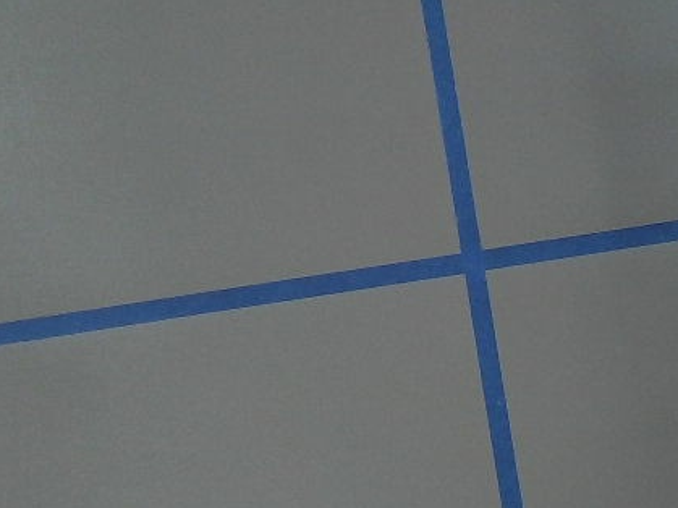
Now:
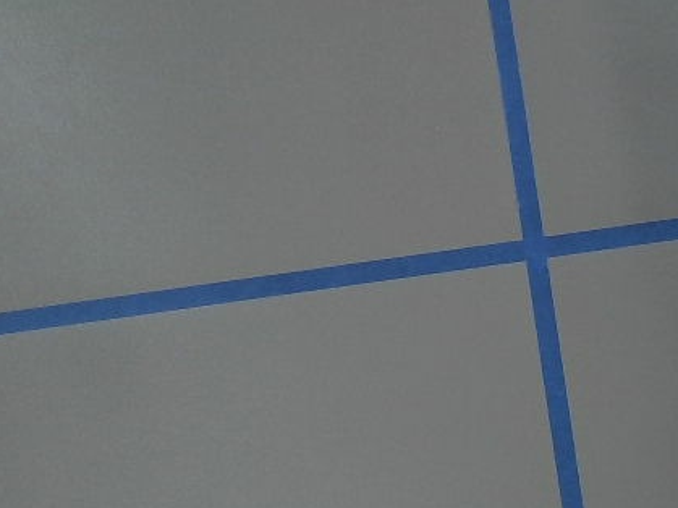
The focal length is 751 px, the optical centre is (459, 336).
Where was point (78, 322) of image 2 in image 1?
[19, 340]
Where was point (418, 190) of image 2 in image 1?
[358, 205]
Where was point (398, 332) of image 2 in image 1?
[340, 345]
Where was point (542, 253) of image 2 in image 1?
[480, 265]
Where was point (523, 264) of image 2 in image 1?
[462, 277]
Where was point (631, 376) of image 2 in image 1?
[569, 384]
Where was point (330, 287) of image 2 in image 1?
[272, 301]
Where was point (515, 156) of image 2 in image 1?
[452, 172]
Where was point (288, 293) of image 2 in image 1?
[231, 308]
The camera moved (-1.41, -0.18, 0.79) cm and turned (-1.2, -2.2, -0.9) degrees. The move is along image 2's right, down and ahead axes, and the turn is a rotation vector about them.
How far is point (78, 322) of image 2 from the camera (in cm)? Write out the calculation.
In image 1: (19, 340)
Lens distortion: small
With the camera's turn undone = (19, 340) rotated by (1.2, 2.2, 0.9) degrees = (57, 318)
Parallax in x = 57 − 78 = -21 px
Pixels from centre = 57 − 459 = -402 px
Depth = (focal length × move right − pixels from centre × move ahead) ÷ parallax = (751 × (-1.41) − (-402) × 0.79) ÷ (-21) = (-1058.91 − (-317.58)) ÷ (-21) = -741.33 ÷ (-21) = 35.3 cm
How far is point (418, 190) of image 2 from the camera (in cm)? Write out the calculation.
In image 1: (358, 205)
Lens distortion: small
With the camera's turn undone = (358, 205) rotated by (1.2, 2.2, 0.9) degrees = (389, 188)
Parallax in x = 389 − 418 = -29 px
Pixels from centre = 389 − 459 = -70 px
Depth = (focal length × move right − pixels from centre × move ahead) ÷ parallax = (751 × (-1.41) − (-70) × 0.79) ÷ (-29) = (-1058.91 − (-55.3)) ÷ (-29) = -1003.61 ÷ (-29) = 34.6 cm
